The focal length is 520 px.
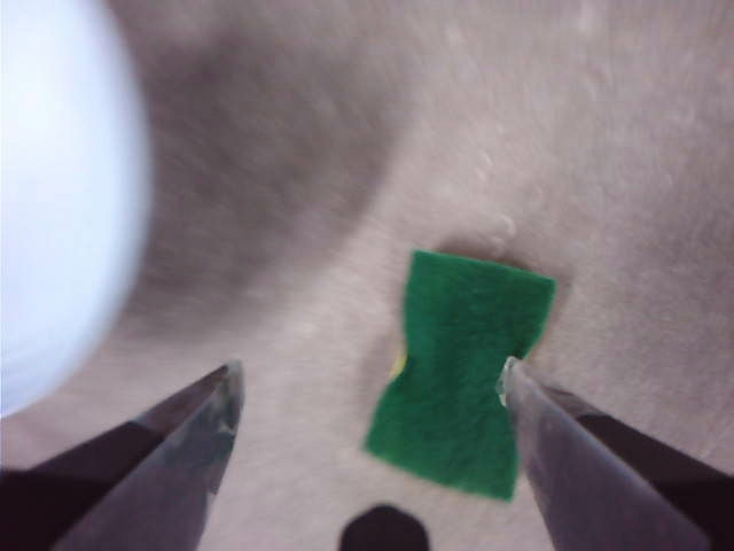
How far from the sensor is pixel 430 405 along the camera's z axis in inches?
9.05

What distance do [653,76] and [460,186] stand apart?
0.387 feet

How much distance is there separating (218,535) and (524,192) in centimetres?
23.9

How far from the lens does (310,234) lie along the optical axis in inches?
11.52

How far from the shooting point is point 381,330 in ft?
0.900

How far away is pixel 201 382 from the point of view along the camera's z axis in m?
0.114

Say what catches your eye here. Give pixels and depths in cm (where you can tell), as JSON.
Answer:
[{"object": "sponge", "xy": [461, 370], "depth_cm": 23.3}, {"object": "plate", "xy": [57, 195]}]

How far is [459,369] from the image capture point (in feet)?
0.766

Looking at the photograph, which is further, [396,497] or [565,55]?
[565,55]

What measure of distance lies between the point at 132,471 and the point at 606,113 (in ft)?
0.922

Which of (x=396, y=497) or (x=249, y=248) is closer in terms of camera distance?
(x=396, y=497)

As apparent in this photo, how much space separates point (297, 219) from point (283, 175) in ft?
0.096

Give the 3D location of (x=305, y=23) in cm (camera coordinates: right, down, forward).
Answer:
(-4.4, -15.7, 32.5)

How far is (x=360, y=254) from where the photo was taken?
285 millimetres

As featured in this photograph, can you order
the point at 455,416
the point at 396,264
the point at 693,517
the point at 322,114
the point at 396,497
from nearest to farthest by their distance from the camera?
1. the point at 693,517
2. the point at 455,416
3. the point at 396,497
4. the point at 396,264
5. the point at 322,114

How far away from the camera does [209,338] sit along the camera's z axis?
28.8 centimetres

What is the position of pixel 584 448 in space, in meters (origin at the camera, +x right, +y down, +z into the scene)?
(0.038, 0.032, 0.094)

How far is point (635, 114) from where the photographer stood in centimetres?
27.6
